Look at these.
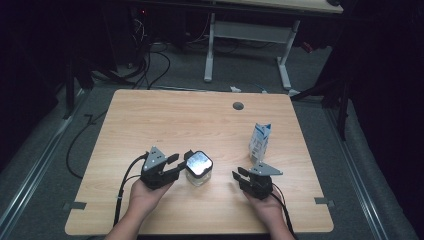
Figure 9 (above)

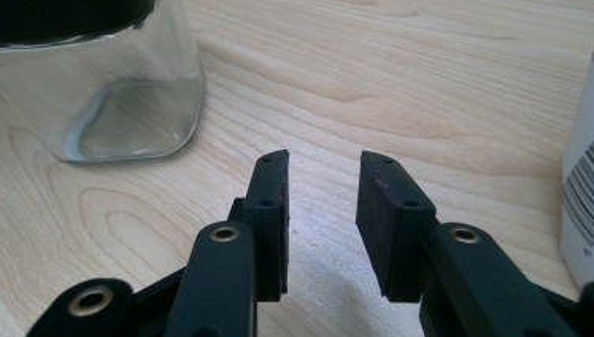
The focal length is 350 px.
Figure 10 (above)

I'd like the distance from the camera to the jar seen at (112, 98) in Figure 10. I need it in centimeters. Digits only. 14.2
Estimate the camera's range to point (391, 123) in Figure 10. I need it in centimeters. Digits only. 17.2
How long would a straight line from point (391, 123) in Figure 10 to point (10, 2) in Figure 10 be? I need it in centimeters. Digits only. 15.3
